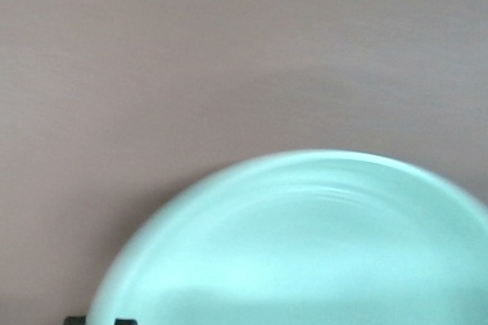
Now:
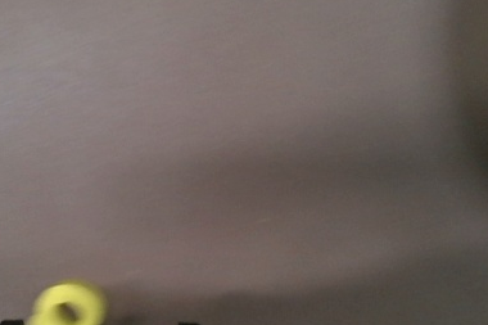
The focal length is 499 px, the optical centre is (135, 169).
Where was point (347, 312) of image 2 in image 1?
out of view
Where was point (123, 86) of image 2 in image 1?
out of view
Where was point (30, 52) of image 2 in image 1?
out of view
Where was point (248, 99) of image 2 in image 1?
out of view
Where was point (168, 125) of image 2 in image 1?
out of view
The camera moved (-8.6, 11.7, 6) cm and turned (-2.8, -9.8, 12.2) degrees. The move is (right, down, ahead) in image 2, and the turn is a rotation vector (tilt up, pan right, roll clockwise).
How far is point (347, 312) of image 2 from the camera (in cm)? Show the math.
In image 1: out of view, so can't triangulate
Estimated depth ≈ 18.9 cm
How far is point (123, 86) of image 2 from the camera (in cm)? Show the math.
In image 1: out of view, so can't triangulate
Estimated depth ≈ 19.2 cm
